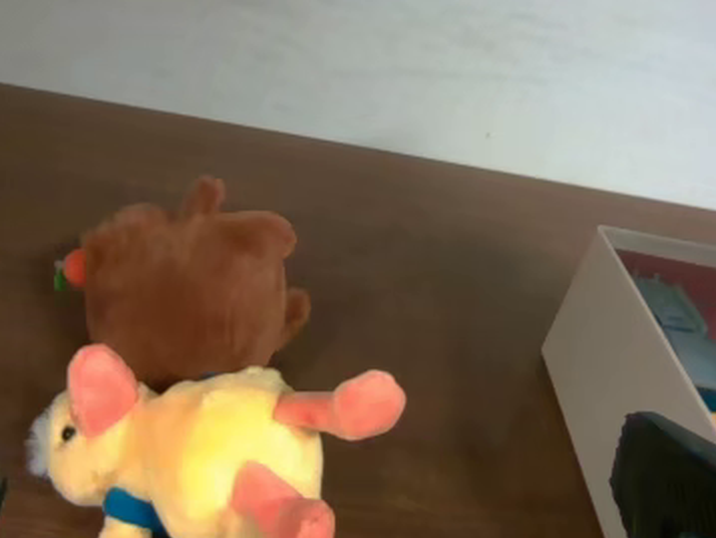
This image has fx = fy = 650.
**Which gripper side, left or right, should face away from the brown plush at x=193, y=306 for a sideways push, as the camera sees it?**
right

**Using top-left origin pixel coordinates, which of the brown plush at x=193, y=306 or the yellow plush at x=197, y=458 has the minimum vertical coordinate?**
the brown plush

**To spot the brown plush at x=193, y=306 near the beginning of an edge-to-edge sweep of the photo, should the sweep begin at the left or right edge?**
left

